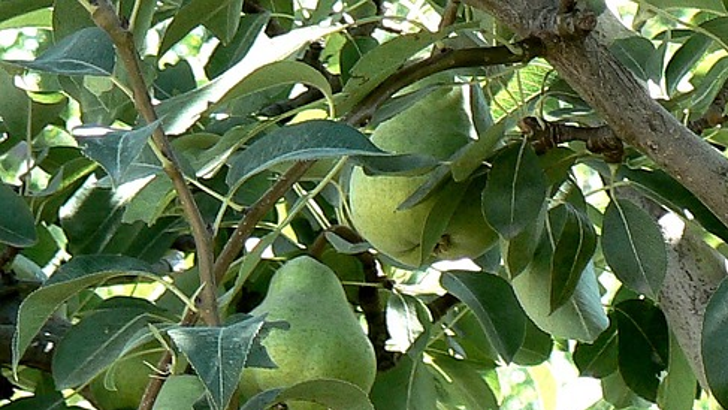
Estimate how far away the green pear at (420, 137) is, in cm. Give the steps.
Edges: (436, 88), (436, 260)
Real size ≈ 7.7 cm
Size in the image = 260 - 88 = 172 px
Focal length ≈ 6390 px
Distance from the camera = focal length · real size / size in the image = 6390 · 7.7 / 172 = 286.1 cm
